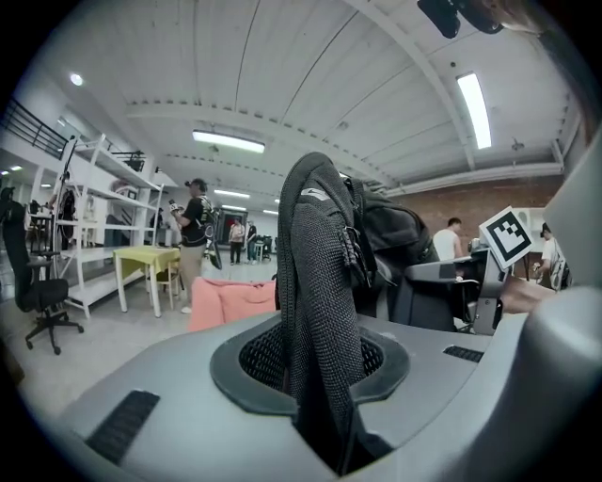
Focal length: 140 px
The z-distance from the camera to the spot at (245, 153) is 9.3 feet.
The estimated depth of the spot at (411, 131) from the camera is 5.2 feet.
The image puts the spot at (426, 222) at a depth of 8.7 feet.
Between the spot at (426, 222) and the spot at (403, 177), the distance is 4.2 feet.
